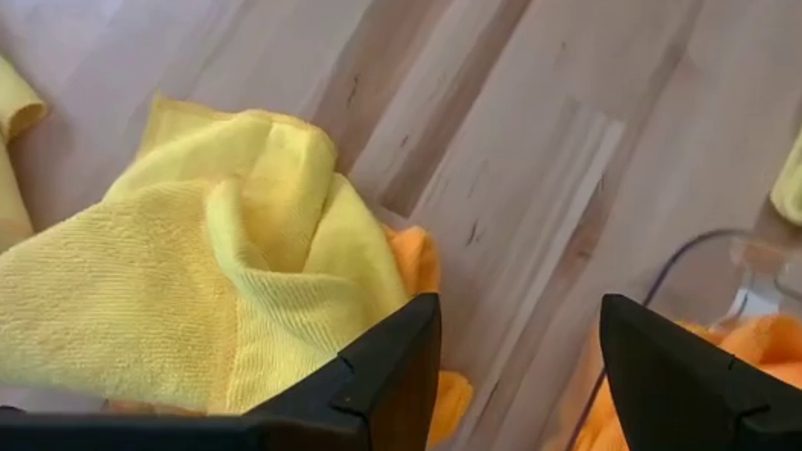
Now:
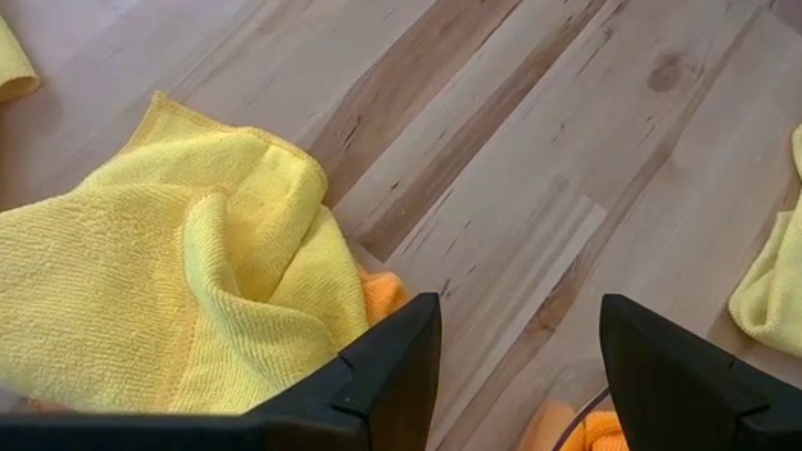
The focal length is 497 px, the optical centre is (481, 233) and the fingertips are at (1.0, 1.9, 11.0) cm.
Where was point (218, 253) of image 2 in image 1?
[240, 234]
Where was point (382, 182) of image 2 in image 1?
[392, 138]
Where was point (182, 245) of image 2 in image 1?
[209, 235]
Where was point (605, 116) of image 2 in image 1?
[608, 25]
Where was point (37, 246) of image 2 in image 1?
[76, 260]
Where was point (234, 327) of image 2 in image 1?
[269, 301]
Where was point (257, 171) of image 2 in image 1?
[266, 152]
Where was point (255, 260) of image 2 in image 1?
[281, 236]
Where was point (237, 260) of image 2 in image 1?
[263, 240]
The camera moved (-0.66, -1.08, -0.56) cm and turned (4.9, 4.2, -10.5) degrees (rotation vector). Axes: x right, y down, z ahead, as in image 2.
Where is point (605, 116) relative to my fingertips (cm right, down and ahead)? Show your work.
Same point in image 1: (608, 25)
Lens distortion: small
Corrected for the turn = (608, 25) rotated by (-4.9, -4.2, 10.5) degrees = (597, 98)
Parallax in y = 98 - 116 = -18 px
Pixels from centre = 98 - 233 = -135 px
Depth = (focal length * move down - pixels from centre * move ahead) / parallax = (497 * (-1.08) - (-135) * (-0.56)) / (-18) = (-536.76 - 75.6) / (-18) = -612.36 / (-18) = 34.0 cm
Right of the camera = (x - centre x) * depth / focal length = (605 - 481) * 34.0 / 497 = 8.5 cm
Down from the camera = (y - centre y) * depth / focal length = (116 - 233) * 34.0 / 497 = -8.0 cm
Offset = (right, down, depth) - fingertips = (8.5, -8.0, 34.0) - (1.0, 1.9, 11.0) = (7.5, -9.9, 23.0) cm
Would closing now pinch that exact spot? no
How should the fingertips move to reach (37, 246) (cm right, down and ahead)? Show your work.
Same point in image 1: (76, 260)
Lens distortion: small
Corrected for the turn = (76, 260) rotated by (-4.9, -4.2, 10.5) degrees = (9, 223)
Parallax in x = 9 - 37 = -28 px
Pixels from centre = 9 - 481 = -472 px
Depth = (focal length * move right - pixels from centre * move ahead) / parallax = (497 * (-0.66) - (-472) * (-0.56)) / (-28) = (-328.02 - 264.32) / (-28) = -592.34 / (-28) = 21.2 cm
Right of the camera: about -19.2 cm
Down from the camera: about 0.6 cm
Offset = (right, down, depth) - fingertips = (-19.2, 0.6, 21.2) - (1.0, 1.9, 11.0) = (-20.2, -1.3, 10.2) cm
Would closing now pinch that exact spot? no
